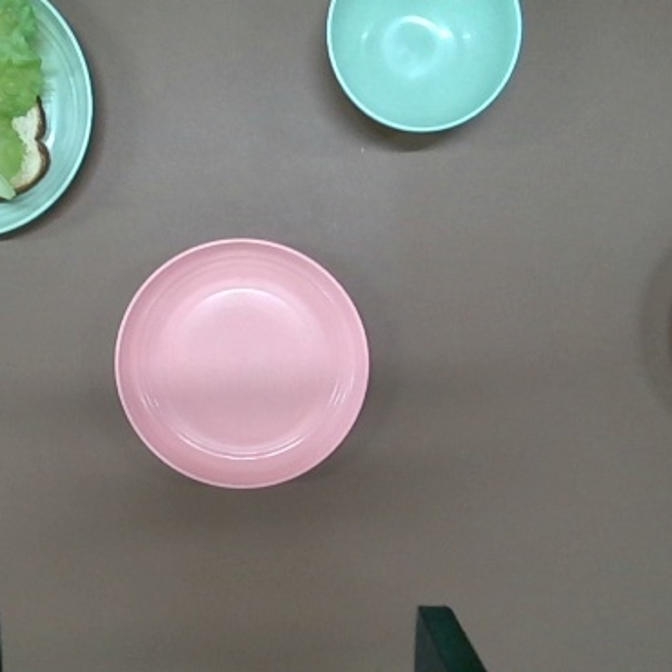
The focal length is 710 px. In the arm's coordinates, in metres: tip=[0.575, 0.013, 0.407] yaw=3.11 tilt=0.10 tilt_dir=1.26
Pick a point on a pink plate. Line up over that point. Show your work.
Pink plate: pixel (244, 364)
Where the gripper would land: (255, 341)
Gap right in the image ≈ -0.009 m
Gap up in the image ≈ -0.018 m
Image right, in the arm's axes = (cos(yaw), sin(yaw)) = (cos(3.11), sin(3.11)) = (-1.000, 0.032)
Image up, in the arm's axes = (-sin(yaw), cos(yaw)) = (-0.032, -1.000)
Move = gap right × image right + gap up × image up = -0.009 × (-1.000, 0.032) + (-0.018) × (-0.032, -1.000) = (0.010, 0.018) m
New position = tip + move = (0.575, 0.013) + (0.010, 0.018) = (0.585, 0.031) m
Distance to move = √(0.010² + 0.018²) = 0.021 m
Already lined up (within 0.02 m)? 0.021 ≥ 0.02, so no
